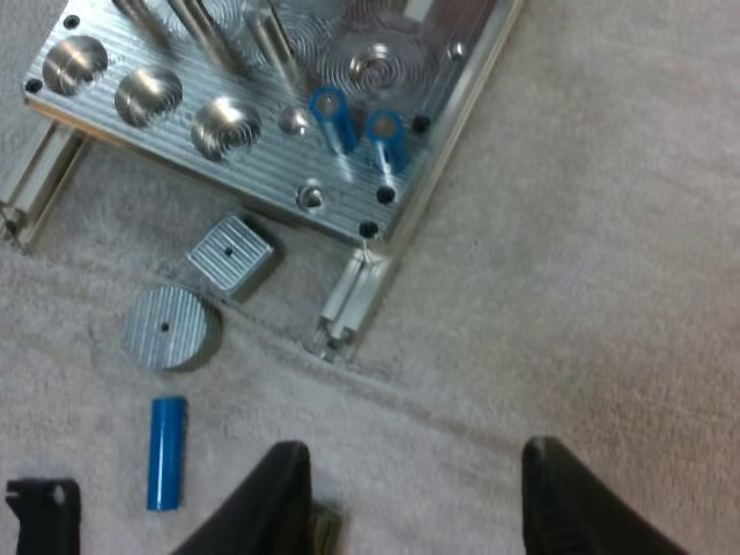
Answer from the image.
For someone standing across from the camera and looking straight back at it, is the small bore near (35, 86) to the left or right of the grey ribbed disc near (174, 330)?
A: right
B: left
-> A: right
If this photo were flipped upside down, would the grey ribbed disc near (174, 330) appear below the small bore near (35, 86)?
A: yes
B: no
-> B: no
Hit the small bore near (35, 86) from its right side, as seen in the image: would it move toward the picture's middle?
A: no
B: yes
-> A: no
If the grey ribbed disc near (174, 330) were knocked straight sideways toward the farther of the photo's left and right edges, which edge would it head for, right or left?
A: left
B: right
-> B: right
